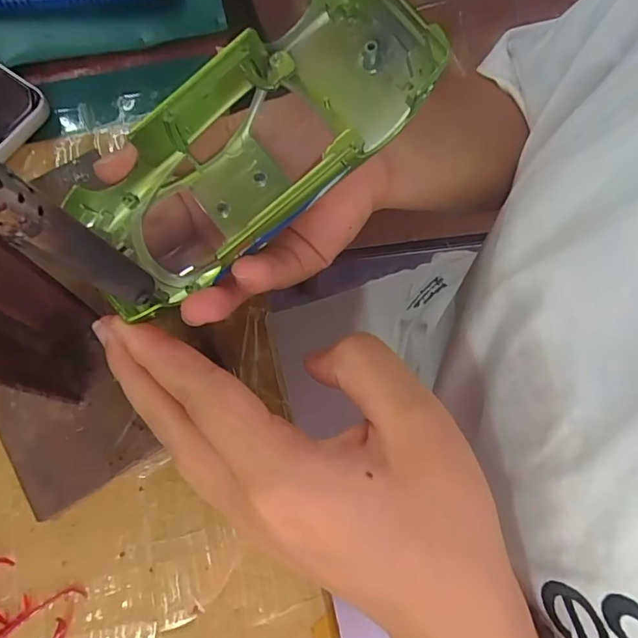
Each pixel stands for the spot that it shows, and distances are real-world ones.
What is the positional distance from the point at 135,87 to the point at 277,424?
0.737 ft

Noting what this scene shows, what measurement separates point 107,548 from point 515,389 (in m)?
0.190

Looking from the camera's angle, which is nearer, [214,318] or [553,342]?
[214,318]

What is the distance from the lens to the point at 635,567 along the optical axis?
0.546ft

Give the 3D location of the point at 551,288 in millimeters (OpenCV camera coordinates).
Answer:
(91, -12, 204)

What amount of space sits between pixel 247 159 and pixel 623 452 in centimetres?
16.7

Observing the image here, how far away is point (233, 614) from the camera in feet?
0.669

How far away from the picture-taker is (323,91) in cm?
16.8

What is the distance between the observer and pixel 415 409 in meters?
0.149

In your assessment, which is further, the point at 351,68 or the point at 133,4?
the point at 133,4

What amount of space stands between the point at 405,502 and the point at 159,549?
0.407ft

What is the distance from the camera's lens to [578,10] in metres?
0.268

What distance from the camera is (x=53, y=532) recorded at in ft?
0.670

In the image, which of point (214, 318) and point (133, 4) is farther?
point (133, 4)

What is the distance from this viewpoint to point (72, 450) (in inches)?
8.04

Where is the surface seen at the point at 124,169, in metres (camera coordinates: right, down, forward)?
(-0.069, -0.053, 0.167)

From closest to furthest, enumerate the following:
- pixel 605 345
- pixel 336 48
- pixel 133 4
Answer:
pixel 336 48
pixel 605 345
pixel 133 4

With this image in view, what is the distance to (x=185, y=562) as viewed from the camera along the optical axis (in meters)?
0.206

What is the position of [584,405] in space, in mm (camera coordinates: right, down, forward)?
(97, 32, 191)

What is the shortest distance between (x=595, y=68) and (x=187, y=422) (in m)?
0.245

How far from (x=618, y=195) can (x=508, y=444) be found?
10.8 cm

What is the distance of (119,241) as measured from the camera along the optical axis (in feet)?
0.588

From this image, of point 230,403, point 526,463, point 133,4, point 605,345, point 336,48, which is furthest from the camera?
point 133,4
